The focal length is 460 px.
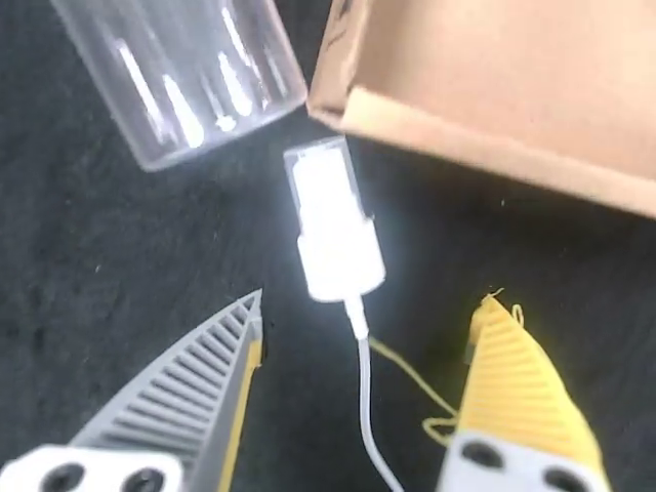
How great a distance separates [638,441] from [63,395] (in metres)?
0.216

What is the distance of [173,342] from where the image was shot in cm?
15.0

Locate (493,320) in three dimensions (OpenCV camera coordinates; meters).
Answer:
(0.046, 0.021, 0.122)

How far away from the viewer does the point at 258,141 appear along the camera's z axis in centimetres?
13.8

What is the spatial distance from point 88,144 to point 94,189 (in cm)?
1.3

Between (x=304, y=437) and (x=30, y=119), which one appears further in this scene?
(x=304, y=437)

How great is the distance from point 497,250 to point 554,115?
0.046 m

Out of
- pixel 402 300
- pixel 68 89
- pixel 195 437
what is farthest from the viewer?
pixel 402 300

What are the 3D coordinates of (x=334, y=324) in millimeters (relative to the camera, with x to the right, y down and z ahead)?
(6, 28, 155)

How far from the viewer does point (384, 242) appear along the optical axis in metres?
0.150

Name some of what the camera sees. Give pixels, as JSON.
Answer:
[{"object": "uncapped bottle", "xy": [178, 72]}]

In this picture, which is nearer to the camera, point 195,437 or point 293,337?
point 195,437

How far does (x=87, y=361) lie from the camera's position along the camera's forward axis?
14.8 centimetres

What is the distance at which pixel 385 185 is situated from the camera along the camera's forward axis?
14.5 cm

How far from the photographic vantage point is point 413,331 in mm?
160

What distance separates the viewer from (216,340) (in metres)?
0.111

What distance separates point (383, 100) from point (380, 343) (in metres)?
0.095

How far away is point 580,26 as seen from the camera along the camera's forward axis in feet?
0.458
